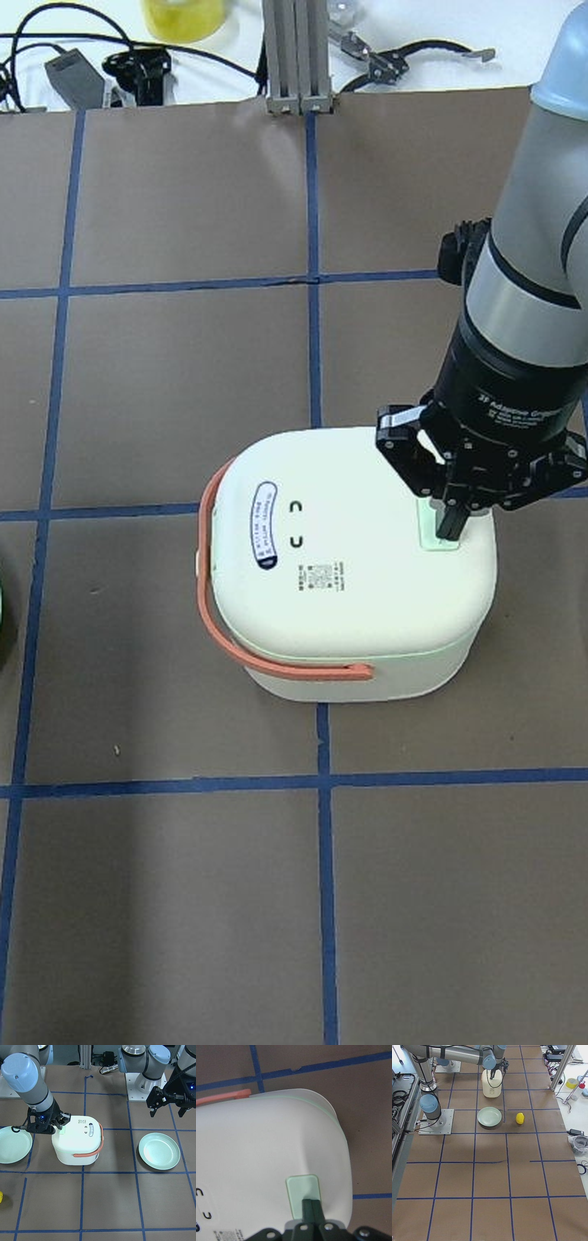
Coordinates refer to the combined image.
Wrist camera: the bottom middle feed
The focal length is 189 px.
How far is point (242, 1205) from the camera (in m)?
0.16
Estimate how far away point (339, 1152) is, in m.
0.15
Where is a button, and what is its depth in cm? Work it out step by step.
Position in the image: (302, 1188)
Endpoints: (289, 1198), (320, 1194)
Span in pixels = sqrt((320 - 289)**2 + (1198 - 1194)**2) = 31 px
Physical span ~ 2.6 cm
Depth = focal length * physical span / span in pixels = 189 * 2.6 / 31 = 15.9 cm
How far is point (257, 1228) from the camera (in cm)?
17.1
